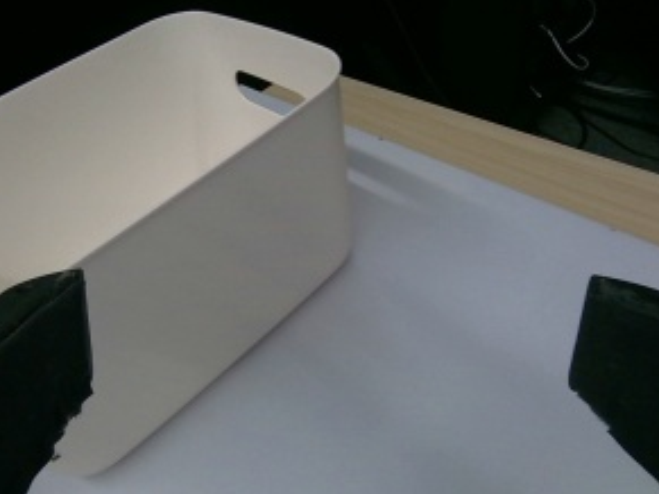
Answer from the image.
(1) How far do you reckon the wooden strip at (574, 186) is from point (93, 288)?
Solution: 37.0 cm
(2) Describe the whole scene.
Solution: A pale, open-topped container with rounded corners and a handle slot stands on a white surface, partly out of frame on the left. A light wooden strip runs along the far edge of the surface, and the area beyond is dark with a few cables. Two dark gripper fingers come in from the left and right edges of the view.
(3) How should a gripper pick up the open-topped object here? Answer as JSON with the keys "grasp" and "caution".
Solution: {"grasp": "Pinch one of the thin walls at the rim, with one finger inside and one outside, or use the handle slot.", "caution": "Grip gently so the wall doesn't bend, and lift slowly to keep it from tipping."}
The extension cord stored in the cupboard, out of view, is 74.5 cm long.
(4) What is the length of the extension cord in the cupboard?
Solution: The extension cord in the cupboard is 74.5 cm long.
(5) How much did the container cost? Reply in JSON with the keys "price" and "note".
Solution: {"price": null, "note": "The photo can't show what the container cost."}
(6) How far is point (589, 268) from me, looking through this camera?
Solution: 33.3 cm
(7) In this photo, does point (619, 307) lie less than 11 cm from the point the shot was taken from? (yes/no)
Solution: yes
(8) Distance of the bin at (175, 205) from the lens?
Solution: 20.7 cm
